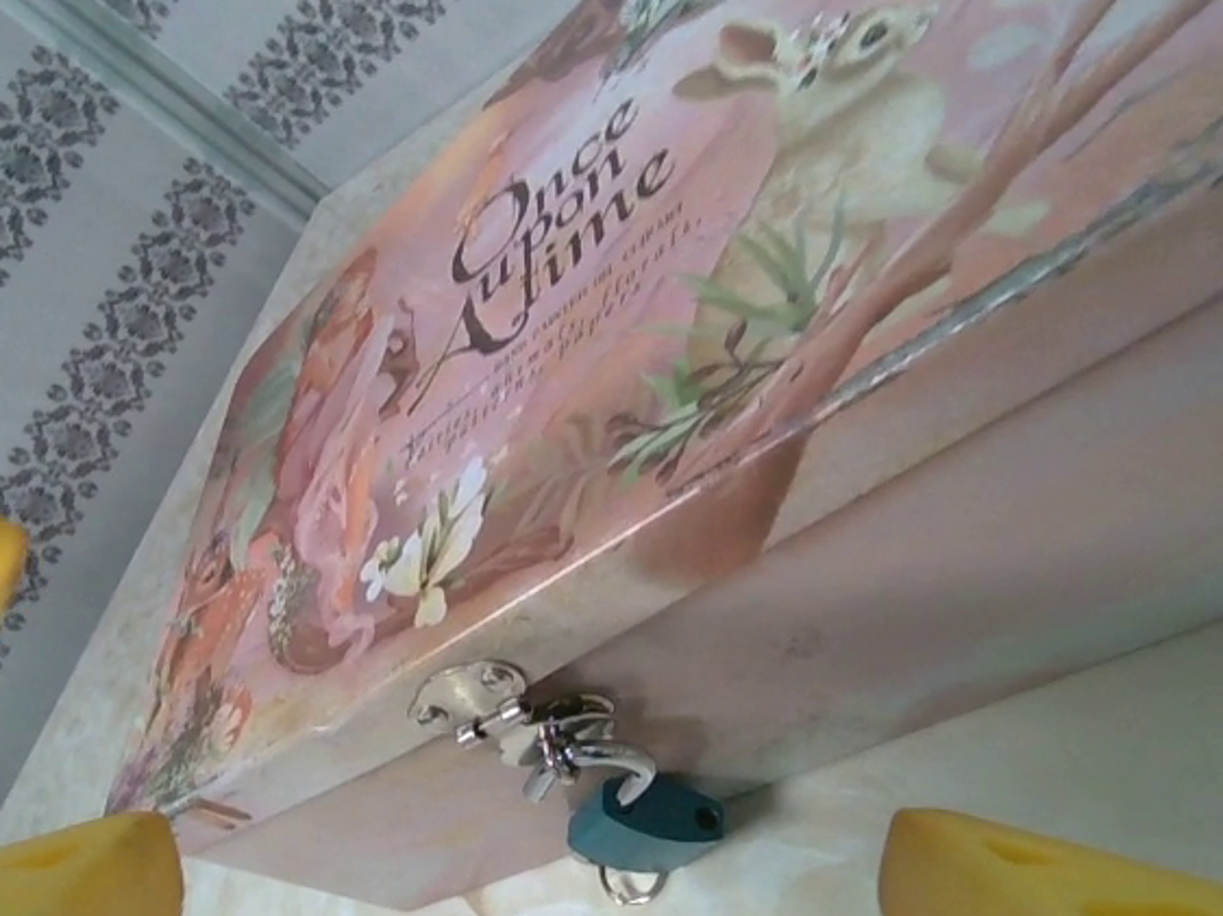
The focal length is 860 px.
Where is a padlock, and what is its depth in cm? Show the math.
Pixel: (669, 827)
Edges: (571, 824), (723, 824)
Size in pixels = 723 - 571 = 152 px
Physical size: about 3.1 cm
Depth = focal length * physical size / size in pixels = 860 * 3.1 / 152 = 17.5 cm
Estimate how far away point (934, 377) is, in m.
0.09
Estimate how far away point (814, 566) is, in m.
0.12
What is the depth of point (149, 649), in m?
0.52
